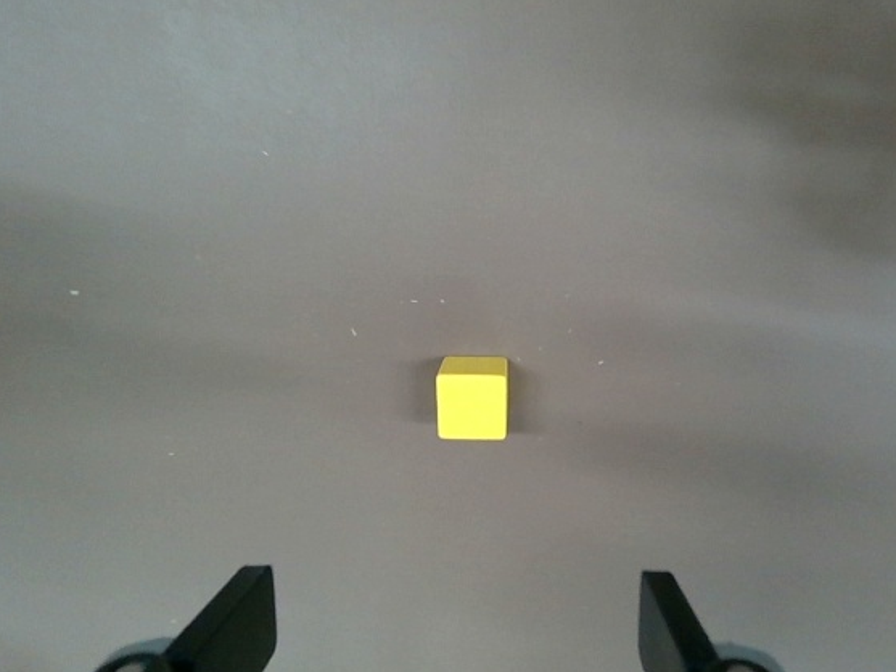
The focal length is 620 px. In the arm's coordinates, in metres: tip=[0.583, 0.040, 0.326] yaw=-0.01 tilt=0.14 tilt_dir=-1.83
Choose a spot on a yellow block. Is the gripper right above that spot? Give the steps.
Yellow block: pixel (470, 381)
Spot straight below the gripper: (501, 329)
Offset right in the picture ≈ -0.021 m
Offset up in the picture ≈ -0.027 m
Picture right, in the arm's axes = (cos(yaw), sin(yaw)) = (cos(-0.01), sin(-0.01)) = (1.000, -0.010)
Picture up, in the arm's axes = (-sin(yaw), cos(yaw)) = (0.010, 1.000)
Move = offset right × picture right + offset up × picture up = -0.021 × (1.000, -0.010) + (-0.027) × (0.010, 1.000) = (-0.021, -0.027) m
Goal = tip + move = (0.583, 0.040) + (-0.021, -0.027) = (0.562, 0.013) m
Distance to move = √((-0.021)² + (-0.027)²) = 0.034 m
Lined up (within 0.02 m)? 0.034 ≥ 0.02, so no
